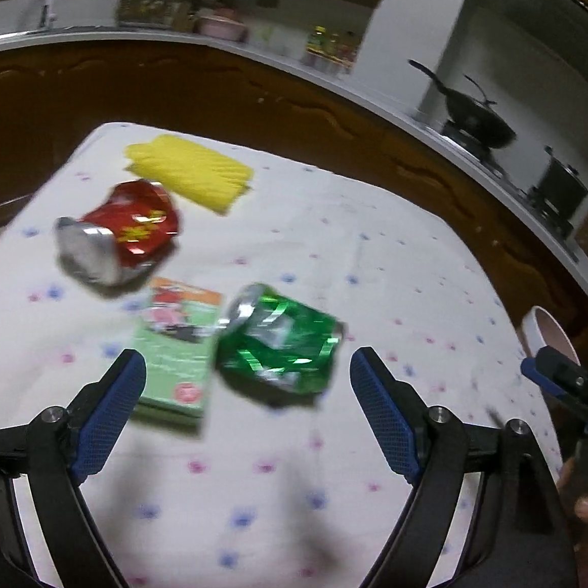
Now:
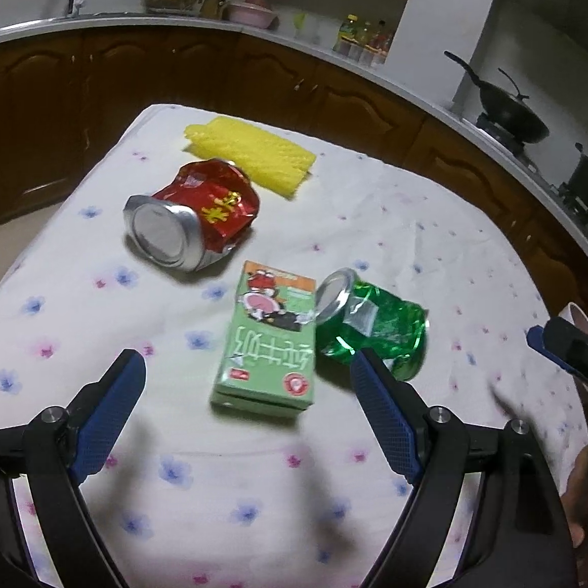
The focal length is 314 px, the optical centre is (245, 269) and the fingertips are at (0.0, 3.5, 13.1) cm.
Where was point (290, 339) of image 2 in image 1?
[188, 350]
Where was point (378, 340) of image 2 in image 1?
[285, 353]
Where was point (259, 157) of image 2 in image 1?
[193, 174]
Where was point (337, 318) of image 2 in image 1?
[239, 331]
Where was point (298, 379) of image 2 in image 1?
[189, 388]
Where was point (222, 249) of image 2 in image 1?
[140, 265]
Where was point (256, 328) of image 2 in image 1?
[155, 339]
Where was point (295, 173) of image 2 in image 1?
[229, 188]
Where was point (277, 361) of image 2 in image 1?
[172, 371]
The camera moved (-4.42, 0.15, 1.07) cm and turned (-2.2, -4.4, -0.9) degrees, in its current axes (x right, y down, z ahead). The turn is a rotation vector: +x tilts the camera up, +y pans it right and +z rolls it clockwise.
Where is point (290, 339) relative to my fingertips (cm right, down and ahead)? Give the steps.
Match in image 1: (188, 350)
Lens distortion: small
Corrected for the turn = (188, 350) rotated by (2.2, 4.4, 0.9) degrees = (212, 336)
Disparity in x = 212 − 290 = -78 px
Pixels from centre = 212 − 245 = -33 px
Depth = (focal length × move right − pixels from centre × move ahead) / disparity = (314 × (-4.42) − (-33) × 1.07) / (-78) = (-1387.88 − (-35.31)) / (-78) = -1352.57 / (-78) = 17.3 cm
Right of the camera = (x − centre x) × depth / focal length = (290 − 245) × 17.3 / 314 = 2.5 cm
Down from the camera = (y − centre y) × depth / focal length = (339 − 269) × 17.3 / 314 = 3.9 cm
Offset = (right, down, depth) − fingertips = (2.5, 3.9, 17.3) − (0.0, 3.5, 13.1) = (2.5, 0.4, 4.2) cm
Would the fingertips close on that exact spot? no
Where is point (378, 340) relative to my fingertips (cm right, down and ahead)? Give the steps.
Match in image 1: (285, 353)
Lens distortion: too large to triangulate
Depth ≈ 17.7 cm
Right of the camera ≈ 8.2 cm
Down from the camera ≈ 4.3 cm
Offset = (right, down, depth) − fingertips = (8.2, 4.3, 17.7) − (0.0, 3.5, 13.1) = (8.2, 0.8, 4.6) cm
Would the fingertips close on that exact spot? no
